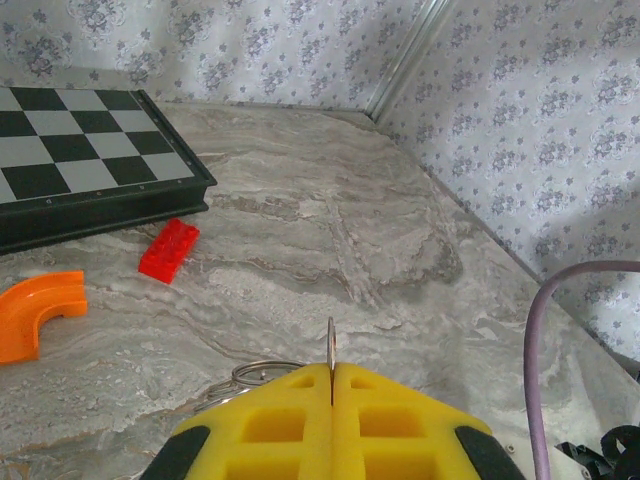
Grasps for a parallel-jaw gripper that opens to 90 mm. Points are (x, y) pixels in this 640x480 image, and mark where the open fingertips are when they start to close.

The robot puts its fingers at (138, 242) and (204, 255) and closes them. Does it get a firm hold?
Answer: Yes

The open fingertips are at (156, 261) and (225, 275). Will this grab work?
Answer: No

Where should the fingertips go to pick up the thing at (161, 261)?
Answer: [[143, 241], [194, 264]]

